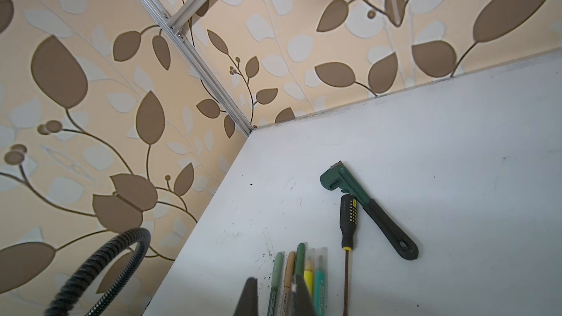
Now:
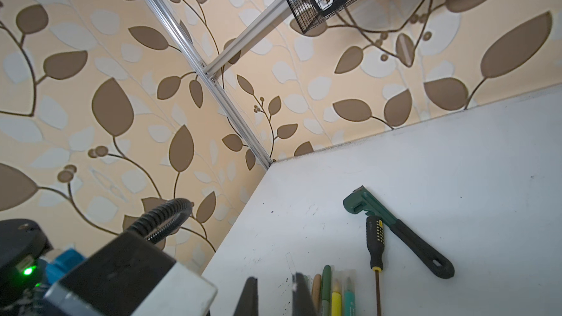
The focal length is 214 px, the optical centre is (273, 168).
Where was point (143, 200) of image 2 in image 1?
[112, 178]
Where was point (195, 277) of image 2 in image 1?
moved
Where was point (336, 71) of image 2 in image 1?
[318, 29]
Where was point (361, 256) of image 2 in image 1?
[334, 234]
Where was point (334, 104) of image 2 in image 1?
[316, 68]
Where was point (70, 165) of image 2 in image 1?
[18, 145]
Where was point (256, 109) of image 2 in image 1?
[232, 71]
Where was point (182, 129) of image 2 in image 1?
[148, 96]
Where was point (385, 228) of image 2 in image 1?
[359, 207]
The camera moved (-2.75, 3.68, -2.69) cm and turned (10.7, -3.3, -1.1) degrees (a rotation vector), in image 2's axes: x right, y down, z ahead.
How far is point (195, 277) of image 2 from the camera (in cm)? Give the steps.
In image 1: it moved, so can't triangulate
Depth: about 8.2 cm
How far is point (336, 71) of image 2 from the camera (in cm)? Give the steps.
In image 1: (318, 29)
Lens distortion: small, but non-square pixels can throw off triangulation
Depth: about 59.3 cm
